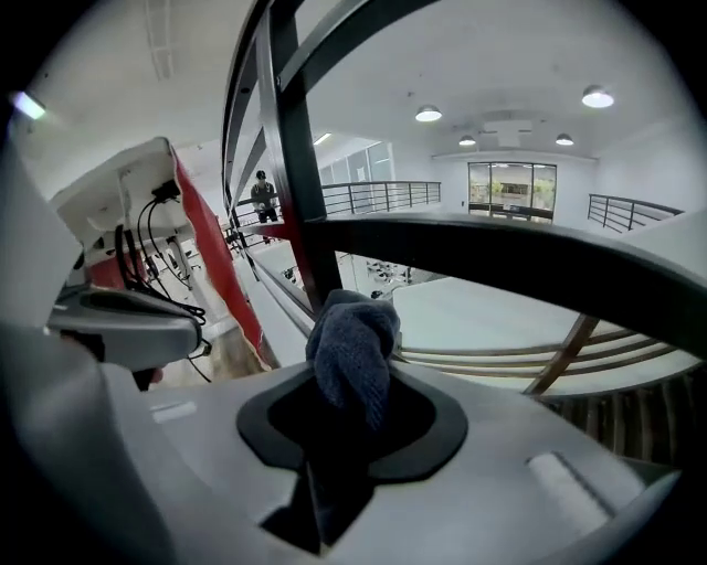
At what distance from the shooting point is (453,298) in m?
1.65

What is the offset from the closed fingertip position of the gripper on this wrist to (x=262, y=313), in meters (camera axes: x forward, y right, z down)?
(0.857, -0.596, 0.176)

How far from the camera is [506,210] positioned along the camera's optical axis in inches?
190.68

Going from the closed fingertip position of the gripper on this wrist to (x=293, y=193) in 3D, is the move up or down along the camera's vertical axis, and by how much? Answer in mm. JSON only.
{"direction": "up", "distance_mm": 148}

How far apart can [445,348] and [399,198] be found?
4.45m

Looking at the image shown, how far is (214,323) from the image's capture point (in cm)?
95.4

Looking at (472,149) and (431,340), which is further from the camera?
(472,149)

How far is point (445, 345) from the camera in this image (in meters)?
1.92

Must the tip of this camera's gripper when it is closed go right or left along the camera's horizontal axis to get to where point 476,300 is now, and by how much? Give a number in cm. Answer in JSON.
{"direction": "right", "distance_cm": 119.4}

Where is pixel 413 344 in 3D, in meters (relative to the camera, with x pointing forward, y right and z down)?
(2.392, 0.868, 1.032)

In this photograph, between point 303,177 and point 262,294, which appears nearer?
point 303,177

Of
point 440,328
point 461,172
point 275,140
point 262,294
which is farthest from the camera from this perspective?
point 461,172

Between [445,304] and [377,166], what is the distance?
15.998ft

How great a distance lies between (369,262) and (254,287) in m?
3.49

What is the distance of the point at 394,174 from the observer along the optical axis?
450.9 centimetres

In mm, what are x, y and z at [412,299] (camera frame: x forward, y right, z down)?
(2107, 723, 283)

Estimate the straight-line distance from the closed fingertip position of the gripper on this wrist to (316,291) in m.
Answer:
0.14

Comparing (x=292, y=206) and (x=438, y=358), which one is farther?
(x=438, y=358)

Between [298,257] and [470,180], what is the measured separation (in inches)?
310.67

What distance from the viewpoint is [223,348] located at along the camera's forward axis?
852mm

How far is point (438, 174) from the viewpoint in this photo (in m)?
5.94

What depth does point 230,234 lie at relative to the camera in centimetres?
336.6

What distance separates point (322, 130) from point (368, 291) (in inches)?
158.04

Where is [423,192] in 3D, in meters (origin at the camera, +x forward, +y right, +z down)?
(5.516, 2.442, -3.154)

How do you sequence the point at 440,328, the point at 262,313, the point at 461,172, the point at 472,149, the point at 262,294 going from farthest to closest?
the point at 461,172
the point at 472,149
the point at 440,328
the point at 262,294
the point at 262,313

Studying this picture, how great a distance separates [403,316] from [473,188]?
21.343 ft

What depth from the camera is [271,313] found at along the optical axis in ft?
3.08
